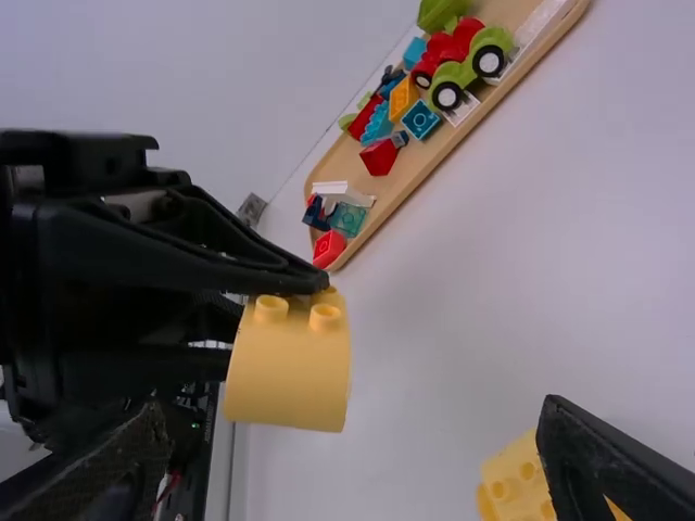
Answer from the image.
L/R offset to the yellow block seen at (x=288, y=375) from the tips? I need it in inches. -> 0.6 inches left.
Tell me the along-axis distance from the gripper's tips to the yellow block seen at (x=288, y=375). I need it in inches. -> 0.6 inches.
